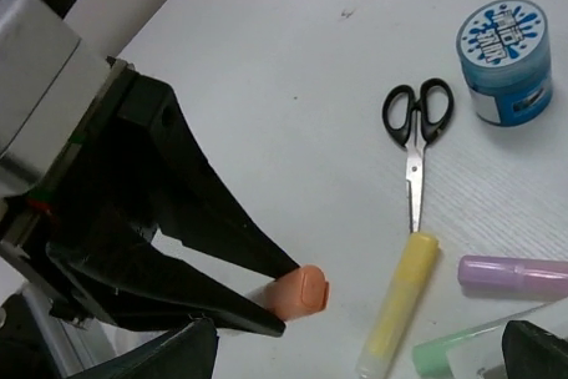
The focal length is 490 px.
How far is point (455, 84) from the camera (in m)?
0.431
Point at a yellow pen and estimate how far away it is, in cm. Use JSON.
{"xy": [412, 274], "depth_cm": 36.8}
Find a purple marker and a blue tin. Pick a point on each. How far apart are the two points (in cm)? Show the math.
Purple marker: at (526, 276), depth: about 33.7 cm
Blue tin: at (503, 39), depth: about 34.5 cm
Gap in the image plane: about 16.7 cm
Depth gap = 34.5 - 33.7 = 0.8 cm
Straight-line distance = sqrt(gap in the image plane^2 + depth gap^2) = sqrt(16.7^2 + 0.8^2) = 16.7 cm
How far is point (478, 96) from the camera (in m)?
0.374
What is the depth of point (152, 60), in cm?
62.6
